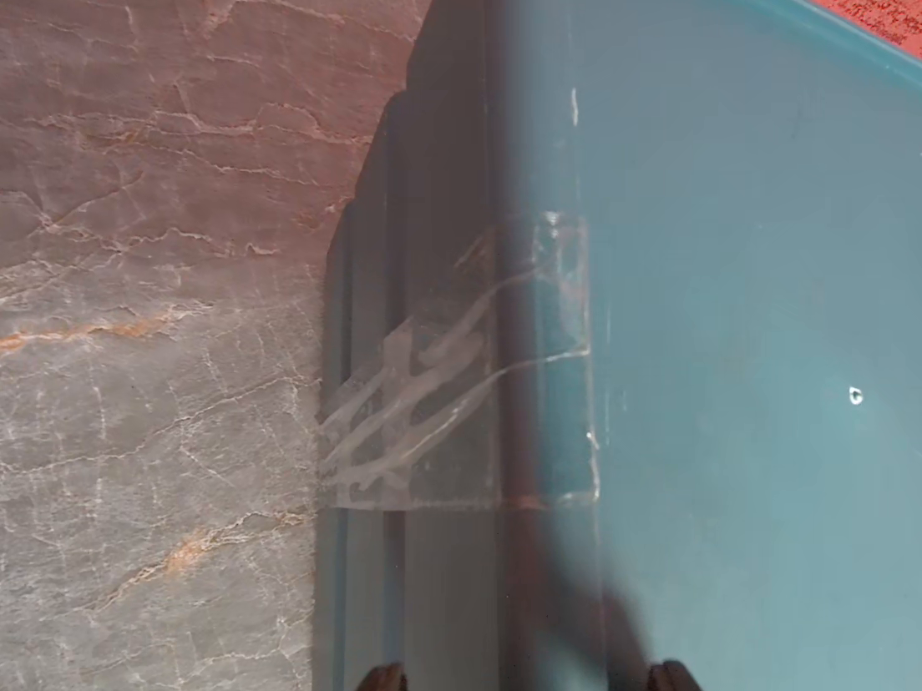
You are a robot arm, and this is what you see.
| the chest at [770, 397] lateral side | right |
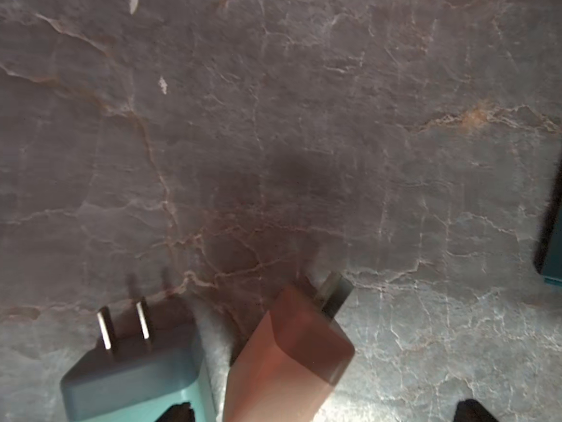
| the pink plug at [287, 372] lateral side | left |
